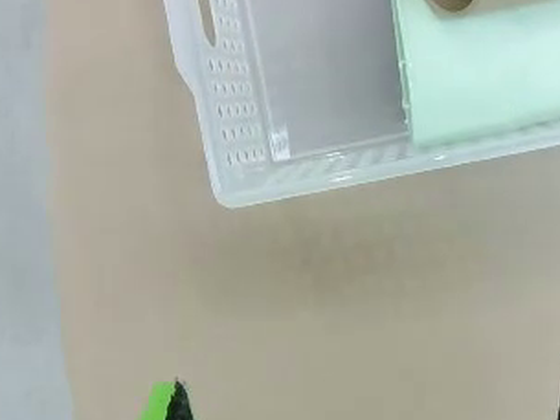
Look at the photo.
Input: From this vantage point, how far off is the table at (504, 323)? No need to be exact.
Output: Around 0.38m.
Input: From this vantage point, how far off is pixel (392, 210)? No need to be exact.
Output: Around 0.38m.
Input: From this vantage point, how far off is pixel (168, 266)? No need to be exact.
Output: Around 0.40m.
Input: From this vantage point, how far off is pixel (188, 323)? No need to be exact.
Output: Around 0.40m.
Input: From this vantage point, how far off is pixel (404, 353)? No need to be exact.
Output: Around 0.39m.
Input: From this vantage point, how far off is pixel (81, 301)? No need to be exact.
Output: Around 0.41m.
